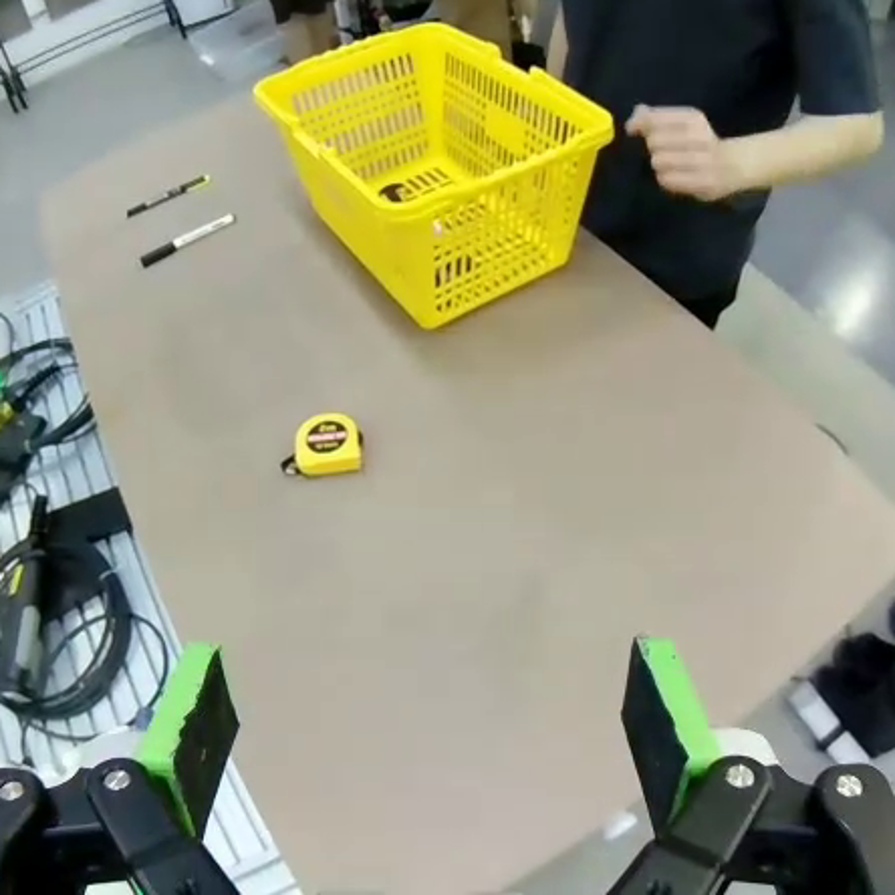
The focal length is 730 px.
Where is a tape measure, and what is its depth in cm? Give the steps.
Pixel: (329, 440)
Endpoints: (295, 445), (361, 445)
Size in the image = 361 − 295 = 66 px
Physical size ≈ 6.3 cm
Distance = focal length × physical size / size in the image = 730 × 6.3 / 66 = 69.7 cm
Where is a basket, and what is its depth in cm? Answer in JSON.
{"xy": [446, 160], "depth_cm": 92.4}
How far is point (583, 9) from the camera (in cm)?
76.4
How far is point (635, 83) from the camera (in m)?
0.780
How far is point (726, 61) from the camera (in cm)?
69.7
